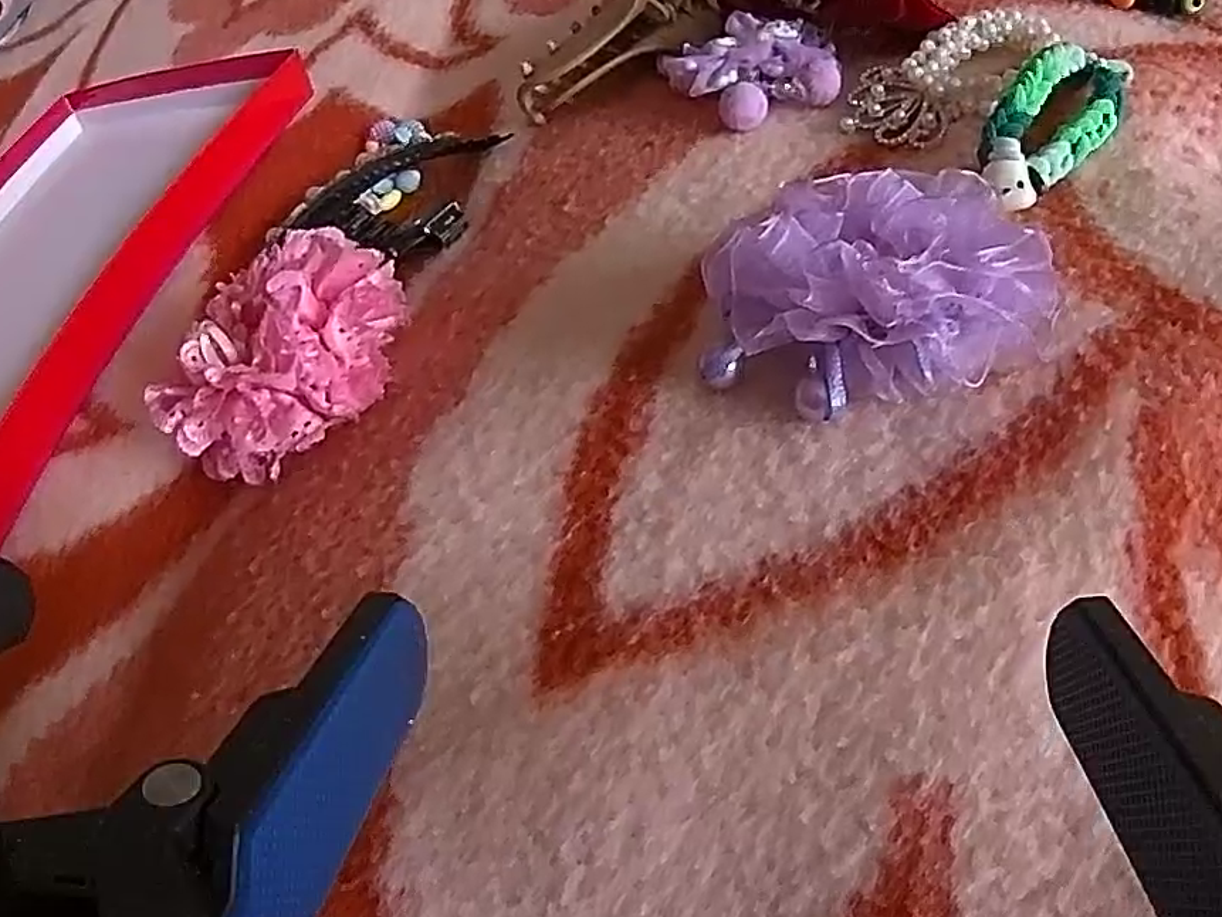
Query: Moving the tan clip @ (669, 14) toward the purple hair clip @ (906, 283): is that a move to the left or to the right in this view?
Result: right
Query: The tan clip @ (669, 14) is the goal; which way does the purple hair clip @ (906, 283) move relative to the camera: farther or closer?
Result: farther
Query: Does the purple hair clip @ (906, 283) measure less than 6 inches in width? Reply YES or NO.
Result: YES
Query: In the image, should the purple hair clip @ (906, 283) move up or down to reach the tan clip @ (669, 14)?
Result: up
